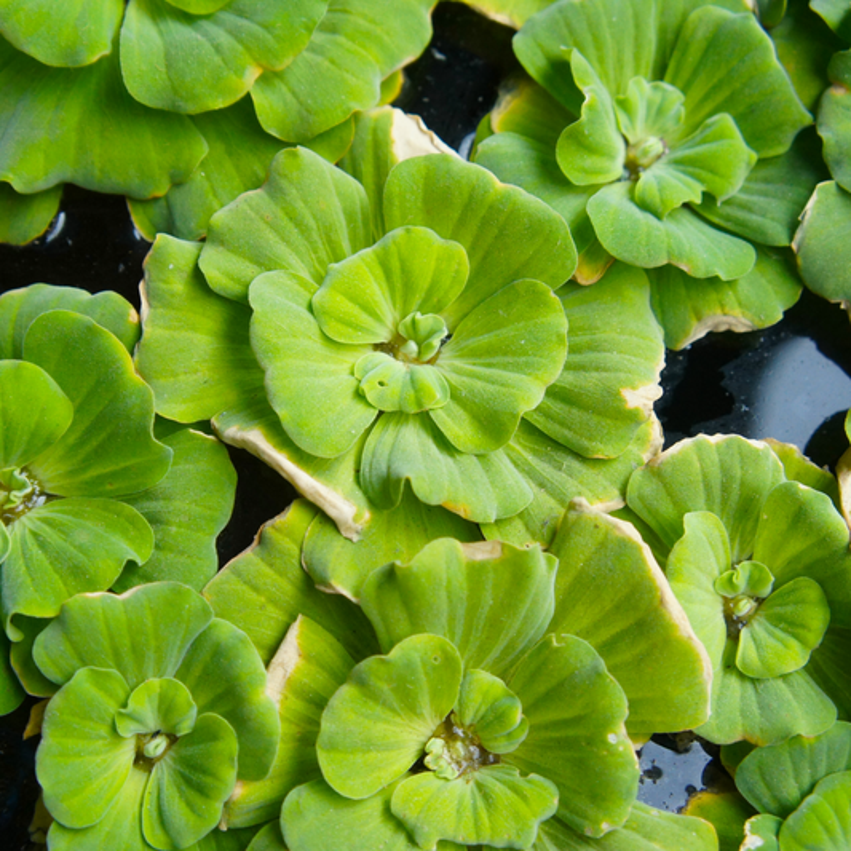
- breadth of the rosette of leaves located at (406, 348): 127 millimetres.
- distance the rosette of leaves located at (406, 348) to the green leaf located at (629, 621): 83 millimetres.
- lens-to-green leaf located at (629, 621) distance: 295 millimetres.
